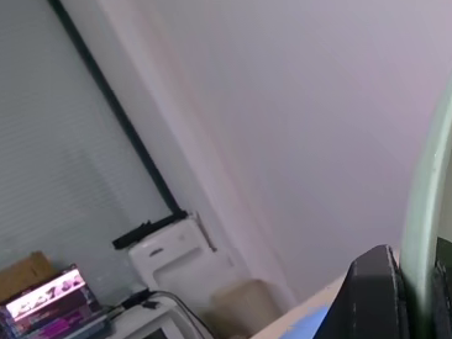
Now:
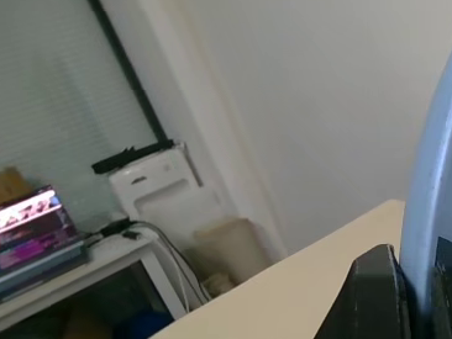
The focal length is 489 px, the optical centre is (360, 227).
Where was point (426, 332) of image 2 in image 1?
on the gripper
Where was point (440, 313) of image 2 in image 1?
on the gripper
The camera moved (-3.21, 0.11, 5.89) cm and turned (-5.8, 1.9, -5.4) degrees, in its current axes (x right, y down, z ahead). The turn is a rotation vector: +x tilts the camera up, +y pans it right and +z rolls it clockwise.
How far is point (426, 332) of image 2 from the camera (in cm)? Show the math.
Same point in image 1: it moves with the camera, so can't triangulate
Depth by eye: about 7.6 cm
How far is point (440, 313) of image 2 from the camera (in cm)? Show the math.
Same point in image 1: it moves with the camera, so can't triangulate
Depth by eye: about 7.3 cm
